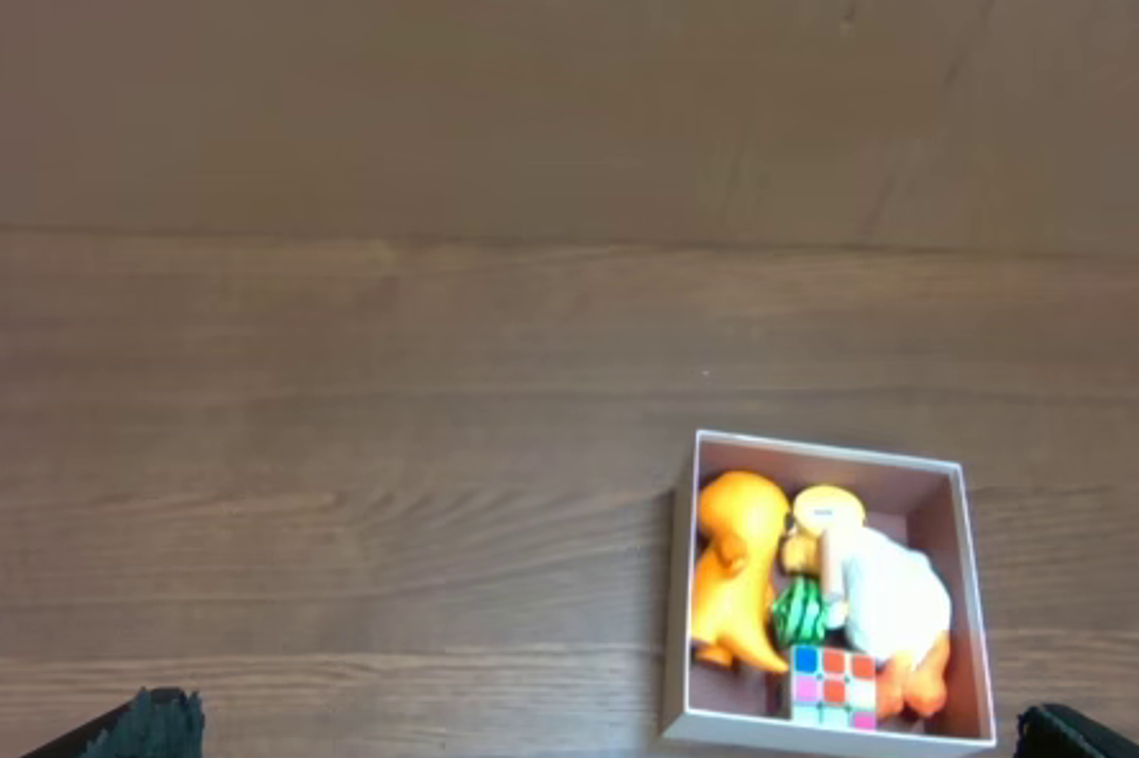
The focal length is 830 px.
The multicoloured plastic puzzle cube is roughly 5.6 centimeters across.
